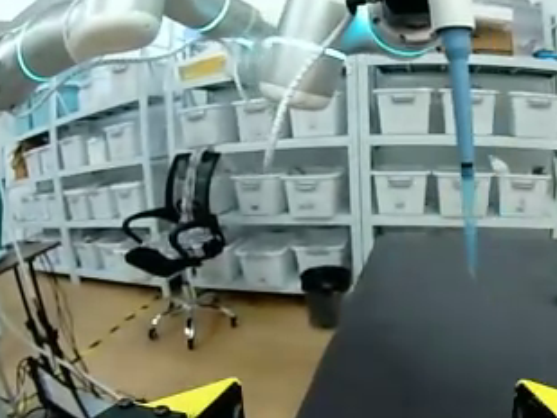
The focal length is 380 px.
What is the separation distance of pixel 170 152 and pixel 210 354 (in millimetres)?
1242

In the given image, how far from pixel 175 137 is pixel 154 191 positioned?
1.260ft

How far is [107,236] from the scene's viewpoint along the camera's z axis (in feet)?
9.59

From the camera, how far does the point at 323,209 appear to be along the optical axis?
6.522ft

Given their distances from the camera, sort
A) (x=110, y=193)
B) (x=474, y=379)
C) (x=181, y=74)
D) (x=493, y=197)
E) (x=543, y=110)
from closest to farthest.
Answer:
(x=474, y=379)
(x=543, y=110)
(x=493, y=197)
(x=181, y=74)
(x=110, y=193)

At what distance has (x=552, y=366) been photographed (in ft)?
0.87

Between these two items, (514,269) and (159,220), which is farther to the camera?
(159,220)

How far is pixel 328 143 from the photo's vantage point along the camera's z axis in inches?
76.39

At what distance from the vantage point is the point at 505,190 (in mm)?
1645

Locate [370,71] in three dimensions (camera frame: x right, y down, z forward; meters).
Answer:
(0.447, -0.734, 1.876)

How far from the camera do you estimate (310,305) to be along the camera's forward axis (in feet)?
6.25

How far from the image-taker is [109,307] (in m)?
2.48

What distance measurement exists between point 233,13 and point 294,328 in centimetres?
162.9

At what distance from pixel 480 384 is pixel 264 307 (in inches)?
79.99

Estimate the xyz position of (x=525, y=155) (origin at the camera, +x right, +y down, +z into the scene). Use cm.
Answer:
(143.6, -35.8, 190.6)

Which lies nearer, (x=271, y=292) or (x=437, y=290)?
(x=437, y=290)

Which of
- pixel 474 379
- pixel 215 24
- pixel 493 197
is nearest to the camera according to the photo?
pixel 474 379

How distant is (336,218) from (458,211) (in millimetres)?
641

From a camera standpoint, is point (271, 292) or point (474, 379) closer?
point (474, 379)

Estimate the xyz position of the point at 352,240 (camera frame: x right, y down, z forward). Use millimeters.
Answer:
(397, 169, 2021)

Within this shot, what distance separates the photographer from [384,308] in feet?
1.48

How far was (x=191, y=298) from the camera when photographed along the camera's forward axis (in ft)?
7.04

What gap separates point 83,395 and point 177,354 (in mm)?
864
